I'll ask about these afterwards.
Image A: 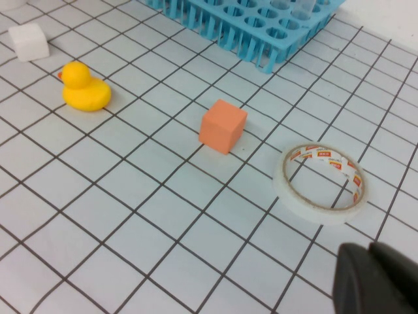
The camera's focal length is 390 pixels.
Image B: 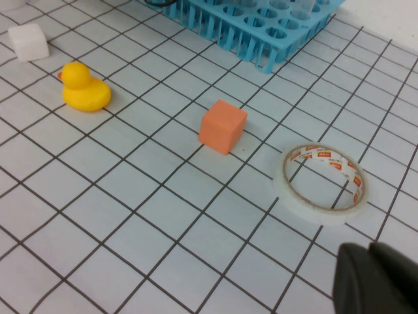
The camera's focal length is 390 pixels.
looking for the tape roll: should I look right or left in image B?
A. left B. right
B.
